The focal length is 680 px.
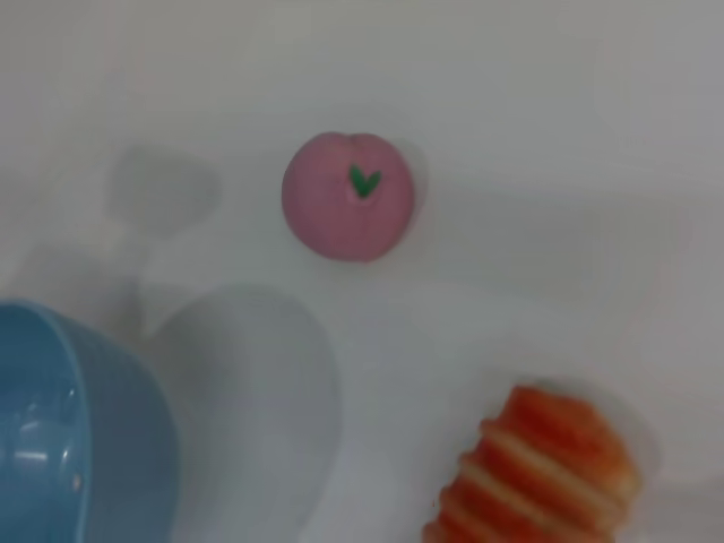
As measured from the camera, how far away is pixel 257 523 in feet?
1.051

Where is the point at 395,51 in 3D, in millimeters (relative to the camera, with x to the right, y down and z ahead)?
(14, -123, 383)

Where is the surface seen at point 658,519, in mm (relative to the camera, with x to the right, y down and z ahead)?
(105, 90, 251)

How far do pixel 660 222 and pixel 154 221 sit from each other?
11.47 inches

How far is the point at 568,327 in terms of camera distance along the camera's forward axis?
28.8 centimetres

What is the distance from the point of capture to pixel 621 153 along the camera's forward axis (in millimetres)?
304

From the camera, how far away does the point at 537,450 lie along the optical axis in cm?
25.3

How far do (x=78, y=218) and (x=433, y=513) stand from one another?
1.035 feet

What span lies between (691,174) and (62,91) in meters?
0.451

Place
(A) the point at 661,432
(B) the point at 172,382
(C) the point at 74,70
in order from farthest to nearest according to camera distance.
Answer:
(C) the point at 74,70 > (B) the point at 172,382 > (A) the point at 661,432

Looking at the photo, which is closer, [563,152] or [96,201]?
[563,152]

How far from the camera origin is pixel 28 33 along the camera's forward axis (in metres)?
0.583

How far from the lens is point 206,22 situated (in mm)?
474

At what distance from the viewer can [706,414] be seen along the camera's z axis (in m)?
0.255

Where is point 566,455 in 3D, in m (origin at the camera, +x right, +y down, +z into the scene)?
(0.071, 0.066, 0.250)

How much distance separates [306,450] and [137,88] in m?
0.299

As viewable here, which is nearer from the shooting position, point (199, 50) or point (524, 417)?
point (524, 417)

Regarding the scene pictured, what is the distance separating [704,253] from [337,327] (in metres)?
0.165

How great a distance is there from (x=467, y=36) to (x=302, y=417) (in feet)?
0.704

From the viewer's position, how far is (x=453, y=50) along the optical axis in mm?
365

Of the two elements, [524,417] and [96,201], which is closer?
[524,417]

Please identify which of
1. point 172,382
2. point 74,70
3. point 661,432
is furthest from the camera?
point 74,70

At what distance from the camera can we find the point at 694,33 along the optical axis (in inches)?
12.12
